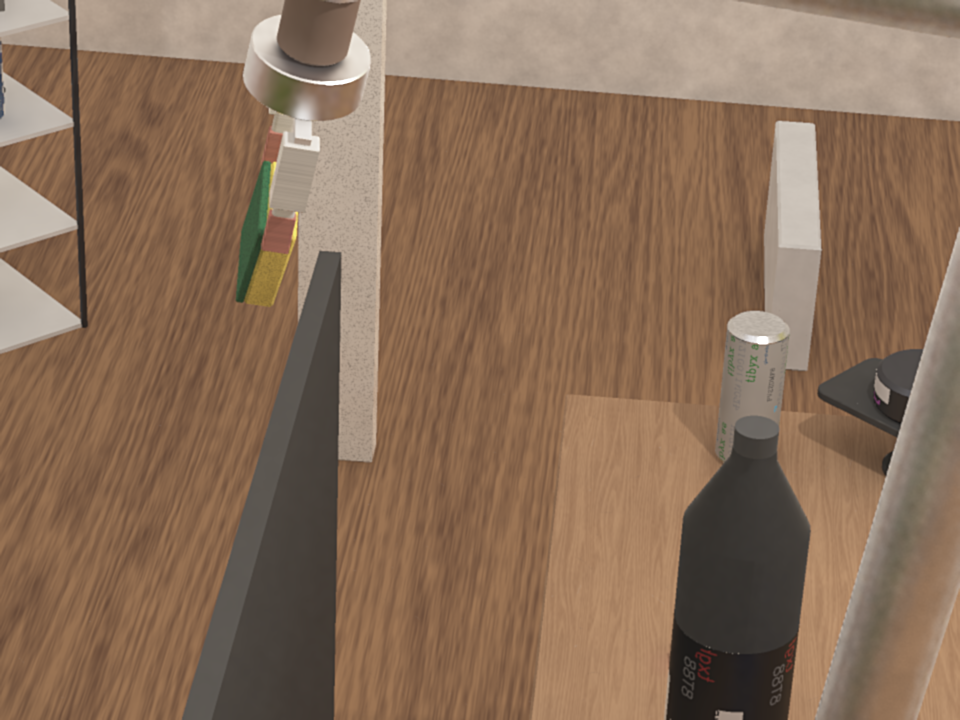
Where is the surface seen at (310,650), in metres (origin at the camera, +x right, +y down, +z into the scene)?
(-0.151, 0.259, 2.409)

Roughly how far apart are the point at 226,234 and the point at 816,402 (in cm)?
97.6

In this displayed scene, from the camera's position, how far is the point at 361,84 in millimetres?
1855

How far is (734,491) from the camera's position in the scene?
182.1 cm

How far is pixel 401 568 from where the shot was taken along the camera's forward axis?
3425 mm

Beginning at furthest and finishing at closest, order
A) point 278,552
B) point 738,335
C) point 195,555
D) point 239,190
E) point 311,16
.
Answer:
point 239,190 → point 195,555 → point 738,335 → point 278,552 → point 311,16

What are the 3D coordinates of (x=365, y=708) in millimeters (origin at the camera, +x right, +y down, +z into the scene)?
(-134, 409, 3173)

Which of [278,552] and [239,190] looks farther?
[239,190]

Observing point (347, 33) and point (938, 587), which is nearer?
point (938, 587)

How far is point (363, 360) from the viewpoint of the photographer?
3553mm

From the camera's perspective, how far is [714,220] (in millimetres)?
4295

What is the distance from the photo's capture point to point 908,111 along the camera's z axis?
4657mm

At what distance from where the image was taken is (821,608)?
2177 millimetres

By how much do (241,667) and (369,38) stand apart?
150.0cm

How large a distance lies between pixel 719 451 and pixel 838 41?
7.776 feet

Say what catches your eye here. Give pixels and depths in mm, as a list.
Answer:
- bottle [739, 588]: 1831 mm

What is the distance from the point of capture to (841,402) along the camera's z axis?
7.663 feet

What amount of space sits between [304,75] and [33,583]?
1664 mm
